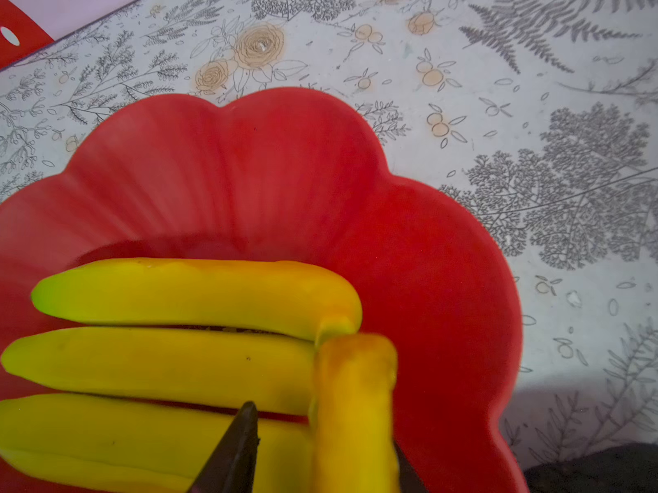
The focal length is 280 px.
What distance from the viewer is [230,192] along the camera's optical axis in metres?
0.148

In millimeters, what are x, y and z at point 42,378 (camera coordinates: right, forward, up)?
(-128, 111, -55)

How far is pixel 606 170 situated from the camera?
158 mm

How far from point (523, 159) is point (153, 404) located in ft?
0.715

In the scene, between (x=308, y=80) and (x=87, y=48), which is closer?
(x=308, y=80)

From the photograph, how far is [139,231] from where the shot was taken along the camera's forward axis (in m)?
0.150

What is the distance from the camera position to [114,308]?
0.117 m

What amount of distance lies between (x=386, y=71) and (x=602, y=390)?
199mm

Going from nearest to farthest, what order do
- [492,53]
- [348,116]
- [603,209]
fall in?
[348,116] → [603,209] → [492,53]

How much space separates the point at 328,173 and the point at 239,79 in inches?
4.97

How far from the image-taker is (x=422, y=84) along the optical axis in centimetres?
18.6

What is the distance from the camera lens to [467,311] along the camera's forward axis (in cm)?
9.8

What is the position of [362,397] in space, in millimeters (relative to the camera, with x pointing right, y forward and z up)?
(8, 65, -34)

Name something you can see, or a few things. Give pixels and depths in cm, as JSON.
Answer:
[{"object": "red bowl", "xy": [267, 171], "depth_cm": 14.4}]

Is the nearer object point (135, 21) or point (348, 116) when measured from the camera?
point (348, 116)

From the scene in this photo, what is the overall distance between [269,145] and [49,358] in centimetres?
13.5

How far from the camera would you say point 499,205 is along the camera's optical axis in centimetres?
15.8

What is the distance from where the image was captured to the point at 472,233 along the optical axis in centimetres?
9.9
